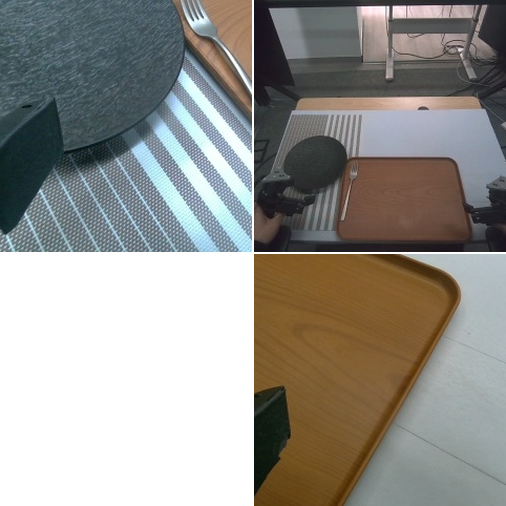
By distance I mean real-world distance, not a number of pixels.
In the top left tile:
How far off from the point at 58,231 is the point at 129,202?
1.80 inches

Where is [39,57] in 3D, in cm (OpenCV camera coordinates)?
(-6.5, -5.3, 18.6)

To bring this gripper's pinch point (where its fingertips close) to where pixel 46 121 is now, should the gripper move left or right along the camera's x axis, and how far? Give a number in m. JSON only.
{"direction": "left", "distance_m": 0.047}

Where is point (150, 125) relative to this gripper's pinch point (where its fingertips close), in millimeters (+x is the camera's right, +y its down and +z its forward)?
(-2, 4, 70)

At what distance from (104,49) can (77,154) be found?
8.7 cm

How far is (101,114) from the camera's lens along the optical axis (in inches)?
6.25

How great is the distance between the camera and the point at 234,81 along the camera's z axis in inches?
7.57

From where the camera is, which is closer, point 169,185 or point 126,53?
point 169,185

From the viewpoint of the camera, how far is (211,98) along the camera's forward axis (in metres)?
0.189

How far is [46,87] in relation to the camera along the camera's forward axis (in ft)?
0.570

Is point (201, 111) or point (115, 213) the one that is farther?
point (201, 111)

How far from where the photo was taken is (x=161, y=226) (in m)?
0.147

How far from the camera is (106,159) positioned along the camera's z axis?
16.4cm

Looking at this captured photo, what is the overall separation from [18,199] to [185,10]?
221 mm

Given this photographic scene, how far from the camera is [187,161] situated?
6.50 inches

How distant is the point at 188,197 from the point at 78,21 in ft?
0.556

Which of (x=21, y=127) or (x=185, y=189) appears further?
(x=185, y=189)

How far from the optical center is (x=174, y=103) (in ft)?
0.606

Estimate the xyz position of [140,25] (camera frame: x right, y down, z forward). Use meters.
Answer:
(0.013, -0.087, 0.197)

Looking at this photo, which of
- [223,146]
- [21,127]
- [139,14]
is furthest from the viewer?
[139,14]

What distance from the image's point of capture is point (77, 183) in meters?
0.157

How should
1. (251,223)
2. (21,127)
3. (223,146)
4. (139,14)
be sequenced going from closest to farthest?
(21,127) < (251,223) < (223,146) < (139,14)

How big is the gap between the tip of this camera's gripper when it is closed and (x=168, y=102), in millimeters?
82

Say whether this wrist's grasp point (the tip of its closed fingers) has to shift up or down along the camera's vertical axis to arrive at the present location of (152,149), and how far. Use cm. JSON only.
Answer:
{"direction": "down", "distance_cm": 2.2}

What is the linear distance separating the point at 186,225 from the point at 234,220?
0.116 ft

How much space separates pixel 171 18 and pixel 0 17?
13.8 cm

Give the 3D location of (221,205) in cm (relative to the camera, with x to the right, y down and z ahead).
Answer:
(6.7, 5.6, 15.2)
